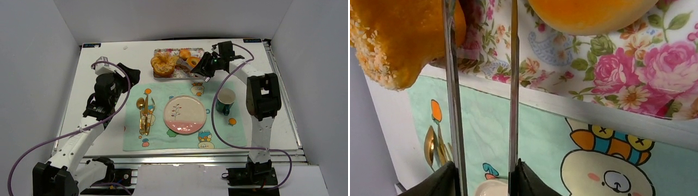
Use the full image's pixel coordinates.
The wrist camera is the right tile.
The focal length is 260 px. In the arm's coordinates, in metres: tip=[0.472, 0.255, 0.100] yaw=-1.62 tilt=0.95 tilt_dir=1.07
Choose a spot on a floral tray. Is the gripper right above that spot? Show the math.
Floral tray: pixel (631, 73)
Spot straight below the gripper: (573, 127)
Offset right in the picture ≈ 0.032 m
Offset up in the picture ≈ 0.048 m
Picture right, in the arm's axes = (cos(yaw), sin(yaw)) = (cos(-1.62), sin(-1.62)) = (-0.049, -0.999)
Picture up, in the arm's axes = (-sin(yaw), cos(yaw)) = (0.999, -0.049)
Move = offset right · picture right + offset up · picture up = 0.032 · (-0.049, -0.999) + 0.048 · (0.999, -0.049) = (0.046, -0.034) m
New position = tip + move = (0.472, 0.255) + (0.046, -0.034) = (0.518, 0.221) m
Distance to move = √(0.046² + (-0.034)²) = 0.057 m
Lined up (within 0.02 m)? 0.057 ≥ 0.02, so no
